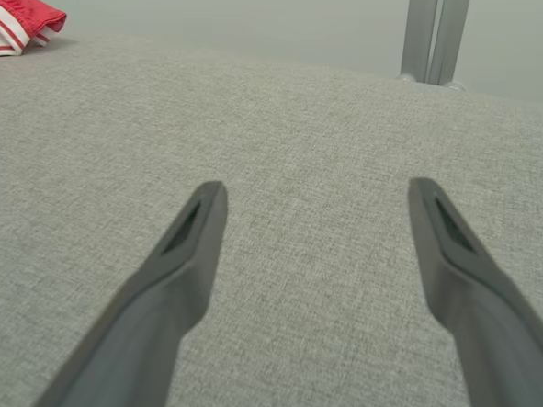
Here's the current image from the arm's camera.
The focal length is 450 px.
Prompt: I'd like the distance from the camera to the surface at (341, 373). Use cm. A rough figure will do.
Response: Estimated at 15cm.

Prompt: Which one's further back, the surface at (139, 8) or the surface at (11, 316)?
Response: The surface at (139, 8) is the more distant one.

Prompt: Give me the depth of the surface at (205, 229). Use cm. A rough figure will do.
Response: 9cm, roughly.

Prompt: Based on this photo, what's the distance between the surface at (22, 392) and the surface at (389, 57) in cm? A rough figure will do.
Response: Estimated: 60cm.

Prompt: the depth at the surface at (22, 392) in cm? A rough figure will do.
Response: Looks like 16cm.

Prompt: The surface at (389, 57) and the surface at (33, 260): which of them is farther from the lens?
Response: The farther one is the surface at (389, 57).

